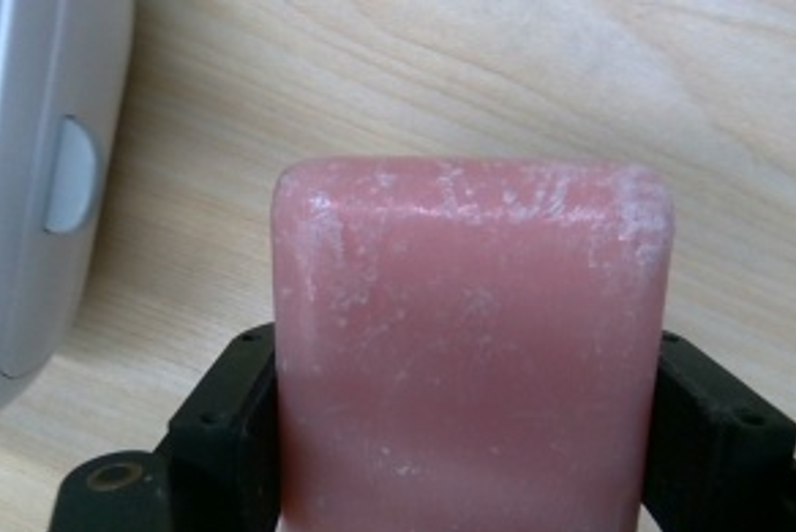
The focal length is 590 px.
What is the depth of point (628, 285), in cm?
7.0
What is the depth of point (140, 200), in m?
0.148
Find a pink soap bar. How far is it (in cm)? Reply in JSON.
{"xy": [472, 271], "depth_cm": 7.1}
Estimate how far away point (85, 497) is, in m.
0.064
